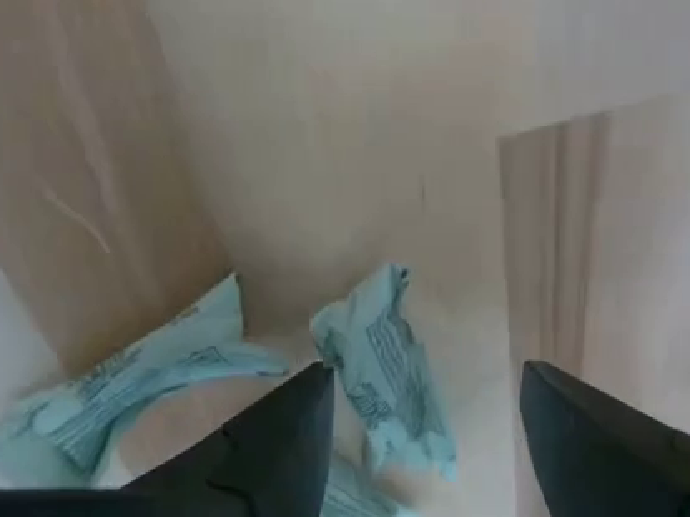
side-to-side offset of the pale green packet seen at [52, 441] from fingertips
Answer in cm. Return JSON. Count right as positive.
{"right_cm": -6.8}

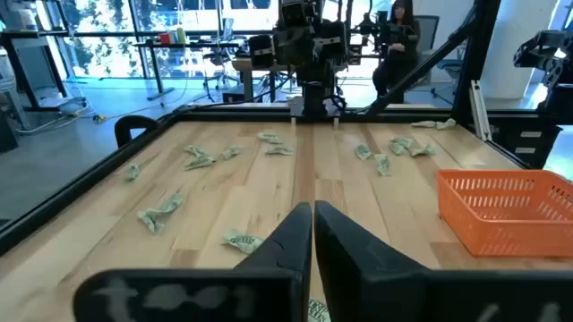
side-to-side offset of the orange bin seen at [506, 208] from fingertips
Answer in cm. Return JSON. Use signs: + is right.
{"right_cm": 28.4}

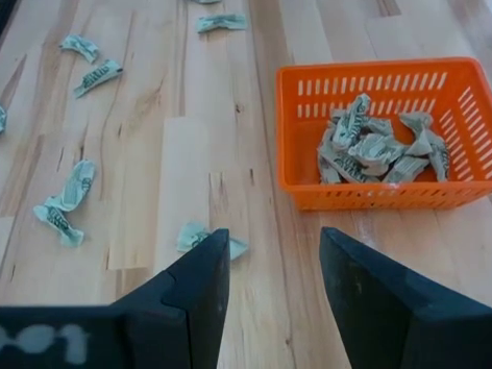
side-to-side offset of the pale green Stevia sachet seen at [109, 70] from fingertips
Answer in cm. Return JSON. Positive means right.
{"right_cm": -16.0}

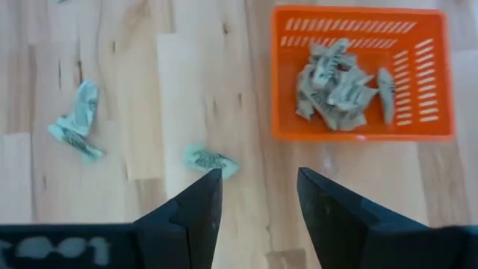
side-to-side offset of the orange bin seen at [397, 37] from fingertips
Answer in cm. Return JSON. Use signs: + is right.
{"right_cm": 14.4}

